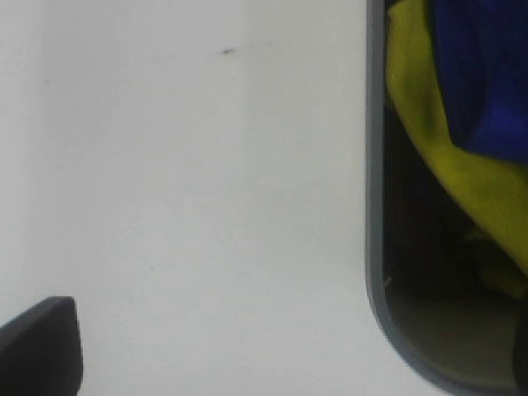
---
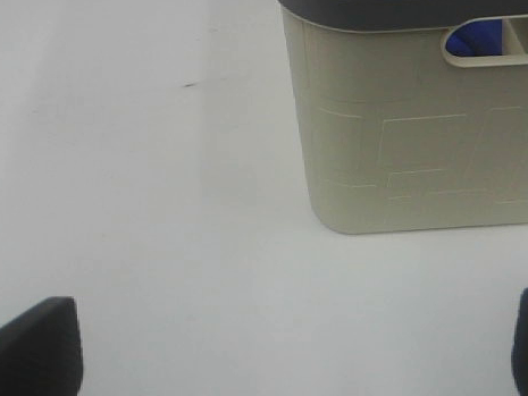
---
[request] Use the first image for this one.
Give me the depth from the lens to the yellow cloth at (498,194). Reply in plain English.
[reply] The yellow cloth at (498,194) lies at roughly 34 cm from the camera.
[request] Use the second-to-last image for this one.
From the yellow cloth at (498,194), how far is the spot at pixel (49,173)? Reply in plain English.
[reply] The distance of the yellow cloth at (498,194) from the spot at pixel (49,173) is about 33 cm.
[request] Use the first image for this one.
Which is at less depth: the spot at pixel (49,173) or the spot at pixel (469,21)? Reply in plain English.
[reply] From the camera's viewpoint, the closer of the spot at pixel (49,173) and the spot at pixel (469,21) is the spot at pixel (469,21).
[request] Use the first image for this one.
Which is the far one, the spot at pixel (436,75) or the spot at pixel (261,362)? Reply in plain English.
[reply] Between the spot at pixel (436,75) and the spot at pixel (261,362), the one lying at greater depth is the spot at pixel (261,362).
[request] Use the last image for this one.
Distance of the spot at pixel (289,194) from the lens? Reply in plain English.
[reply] Measured from the camera, the spot at pixel (289,194) is 46 cm away.
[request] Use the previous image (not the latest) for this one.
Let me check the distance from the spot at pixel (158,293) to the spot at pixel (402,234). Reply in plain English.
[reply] The distance from the spot at pixel (158,293) to the spot at pixel (402,234) is 19 cm.
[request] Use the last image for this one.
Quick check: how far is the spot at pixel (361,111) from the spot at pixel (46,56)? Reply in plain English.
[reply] distance from the spot at pixel (361,111) to the spot at pixel (46,56) is roughly 41 cm
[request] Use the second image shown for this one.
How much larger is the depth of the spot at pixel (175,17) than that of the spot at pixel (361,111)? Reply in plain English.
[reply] The difference in camera distance, the spot at pixel (175,17) minus the spot at pixel (361,111), is 32 cm.
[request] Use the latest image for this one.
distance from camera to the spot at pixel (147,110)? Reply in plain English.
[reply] The camera sees the spot at pixel (147,110) at a depth of 54 cm.
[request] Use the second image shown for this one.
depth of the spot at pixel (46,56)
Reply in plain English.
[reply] Along the camera's viewing axis, the spot at pixel (46,56) is 60 cm out.
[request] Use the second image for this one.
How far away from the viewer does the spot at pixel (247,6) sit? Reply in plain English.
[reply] The z-distance from the camera to the spot at pixel (247,6) is 64 cm.
